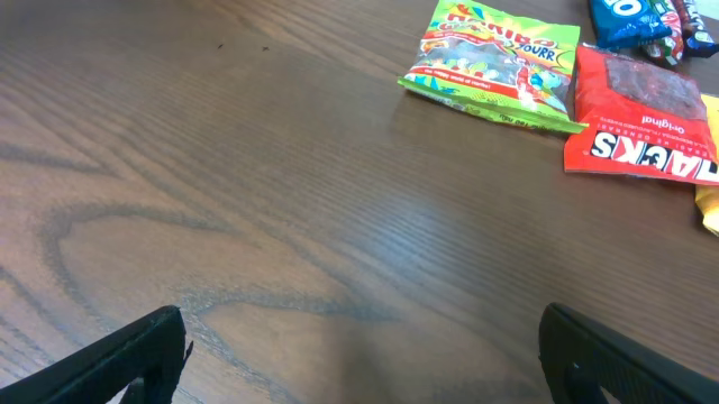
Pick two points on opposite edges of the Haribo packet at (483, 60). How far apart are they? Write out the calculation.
True span ~ 13.0 cm
Edge pixels: (421, 45), (570, 82)
Apparent span = sqrt((570 - 421)**2 + (82 - 45)**2) = 154 px
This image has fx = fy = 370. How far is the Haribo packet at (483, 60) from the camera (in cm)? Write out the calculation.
Distance from the camera = focal length * true span / apparent span = 370 * 13.0 / 154 = 31.2 cm
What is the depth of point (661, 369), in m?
0.06
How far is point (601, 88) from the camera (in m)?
0.29
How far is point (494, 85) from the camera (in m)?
0.28
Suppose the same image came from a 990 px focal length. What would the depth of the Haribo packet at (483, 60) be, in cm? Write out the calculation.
Distance from the camera = focal length * true span / apparent span = 990 * 13.0 / 154 = 83.6 cm
